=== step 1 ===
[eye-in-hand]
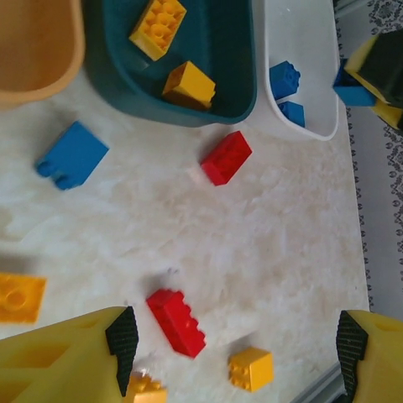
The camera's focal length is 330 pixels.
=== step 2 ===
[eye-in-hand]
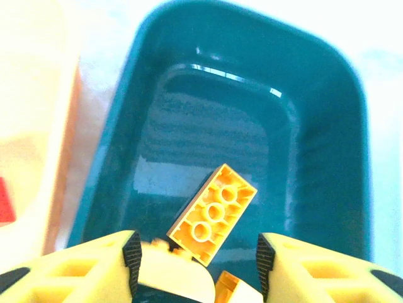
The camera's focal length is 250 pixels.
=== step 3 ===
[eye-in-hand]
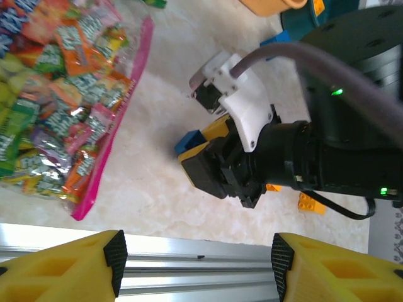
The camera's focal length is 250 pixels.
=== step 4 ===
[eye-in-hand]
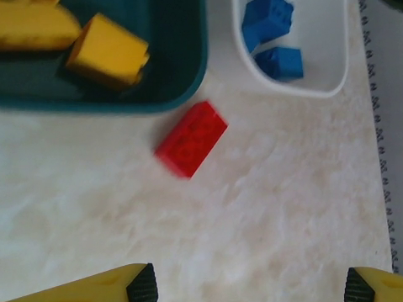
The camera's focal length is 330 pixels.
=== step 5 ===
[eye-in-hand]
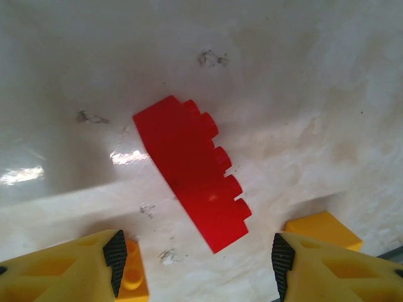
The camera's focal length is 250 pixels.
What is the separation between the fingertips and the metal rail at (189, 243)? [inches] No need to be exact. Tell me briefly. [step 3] Around 9 inches, I'd say.
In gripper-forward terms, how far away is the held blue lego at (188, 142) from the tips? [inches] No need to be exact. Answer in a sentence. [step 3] That'd be 8 inches.
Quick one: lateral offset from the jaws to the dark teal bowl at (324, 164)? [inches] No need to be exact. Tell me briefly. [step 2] 4 inches right, approximately.
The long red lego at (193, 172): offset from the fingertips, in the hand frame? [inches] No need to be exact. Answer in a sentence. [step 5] Go 0 inches left, 1 inch up and 0 inches forward.
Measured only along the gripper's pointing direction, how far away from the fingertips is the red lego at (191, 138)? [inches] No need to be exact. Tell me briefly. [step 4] Roughly 7 inches.
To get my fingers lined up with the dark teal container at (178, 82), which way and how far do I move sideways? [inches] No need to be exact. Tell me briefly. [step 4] Looks like 2 inches left.
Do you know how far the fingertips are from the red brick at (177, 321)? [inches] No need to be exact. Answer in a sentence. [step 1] I estimate 9 inches.
